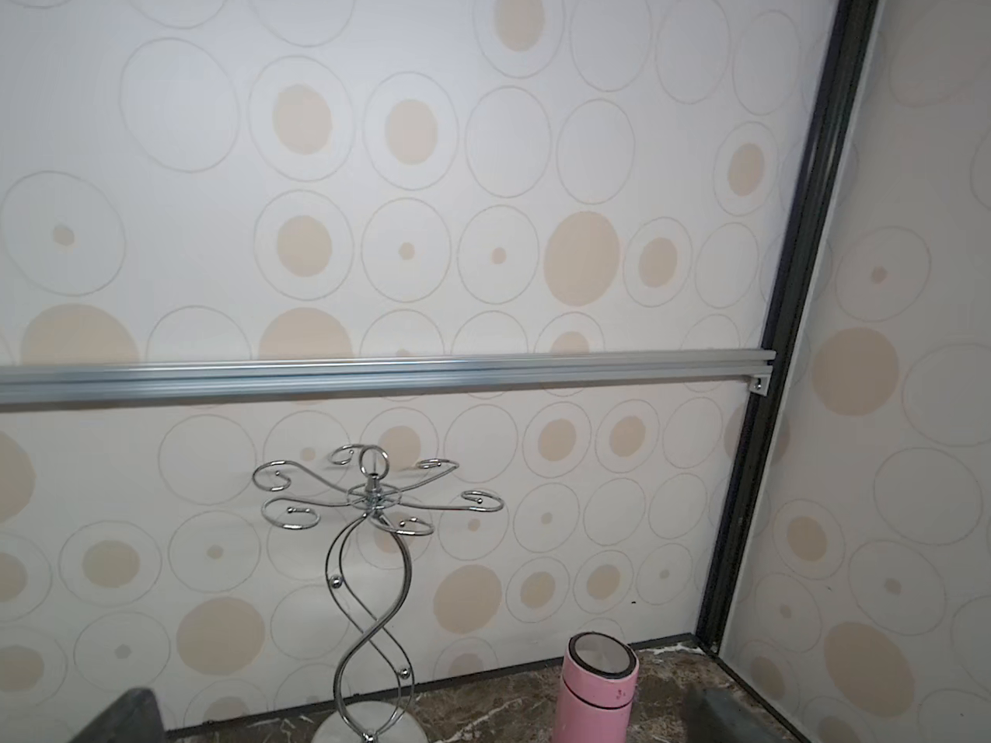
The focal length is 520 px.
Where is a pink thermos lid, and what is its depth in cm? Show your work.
Location: (601, 666)
Opposite edges: (591, 704), (609, 637)
Size in pixels = √((609 − 591)² + (704 − 637)²) = 69 px
Physical size ≈ 5.9 cm
Depth = focal length × physical size / size in pixels = 520 × 5.9 / 69 = 44.5 cm
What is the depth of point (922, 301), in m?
0.579
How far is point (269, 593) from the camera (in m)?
0.660
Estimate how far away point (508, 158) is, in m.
0.580
